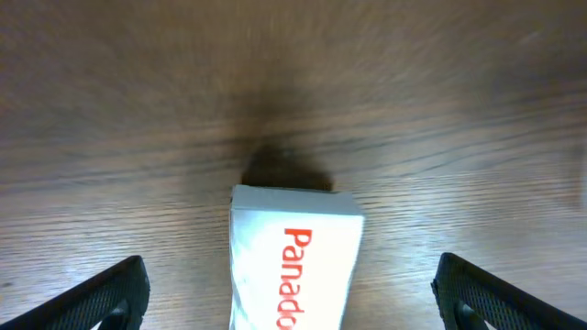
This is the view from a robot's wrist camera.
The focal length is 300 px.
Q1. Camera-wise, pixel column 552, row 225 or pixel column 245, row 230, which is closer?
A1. Pixel column 245, row 230.

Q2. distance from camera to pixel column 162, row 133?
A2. 12.3 centimetres.

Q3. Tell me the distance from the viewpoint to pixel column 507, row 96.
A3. 13.5 centimetres.

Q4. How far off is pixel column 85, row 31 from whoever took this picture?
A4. 11.0 centimetres.

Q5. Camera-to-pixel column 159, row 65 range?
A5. 11.6 centimetres.

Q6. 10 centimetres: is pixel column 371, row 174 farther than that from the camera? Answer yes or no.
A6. Yes.

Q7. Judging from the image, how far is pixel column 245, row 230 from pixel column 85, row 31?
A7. 9.5 centimetres.

